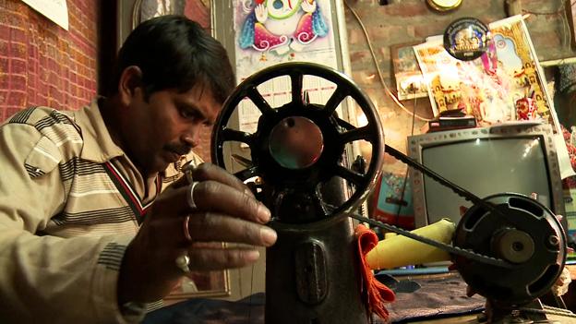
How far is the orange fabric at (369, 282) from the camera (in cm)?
83.2
